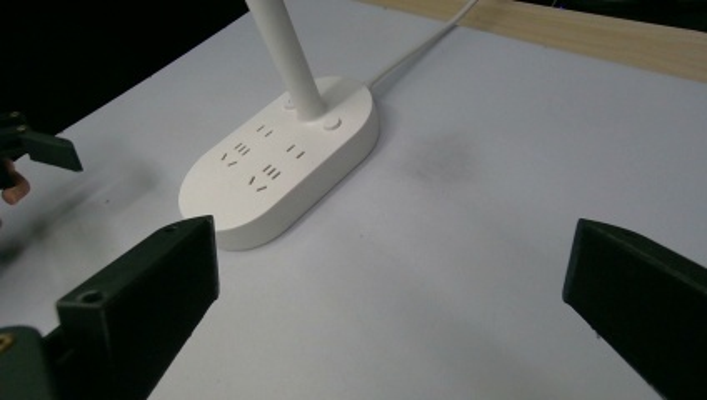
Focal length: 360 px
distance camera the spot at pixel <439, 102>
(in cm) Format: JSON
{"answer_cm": 31.5}

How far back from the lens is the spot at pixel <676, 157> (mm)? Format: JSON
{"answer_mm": 226}

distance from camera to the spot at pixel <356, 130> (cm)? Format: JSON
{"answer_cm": 27.5}

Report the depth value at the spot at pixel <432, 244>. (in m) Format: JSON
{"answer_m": 0.235}

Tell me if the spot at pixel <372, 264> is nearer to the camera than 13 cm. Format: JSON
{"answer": false}

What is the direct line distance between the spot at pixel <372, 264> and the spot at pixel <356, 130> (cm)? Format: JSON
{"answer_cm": 10.2}

